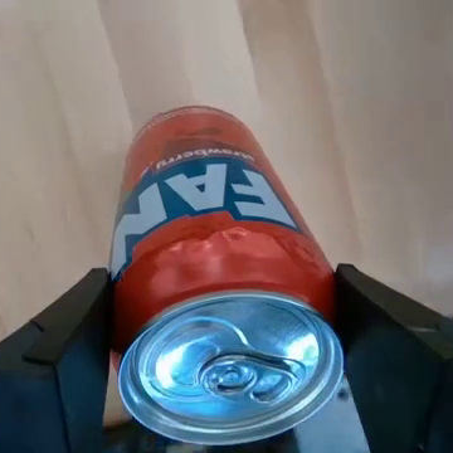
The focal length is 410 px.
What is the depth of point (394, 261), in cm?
31.2
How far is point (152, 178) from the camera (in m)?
0.120
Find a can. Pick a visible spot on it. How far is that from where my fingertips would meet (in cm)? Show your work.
Where the fingertips would meet: pixel (219, 293), depth ~ 10.9 cm
Can: pixel (225, 341), depth ~ 8.8 cm
Forward = object depth - fingertip depth = 8.8 - 10.9 = -2.1 cm
Right of the fingertips ~ -0.1 cm
Down from the fingertips ~ 0.7 cm
Distance = sqrt(forward**2 + right**2 + down**2) = sqrt((-2.1)**2 + (-0.1)**2 + 0.7**2) = 2.2 cm
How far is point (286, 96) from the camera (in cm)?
29.4
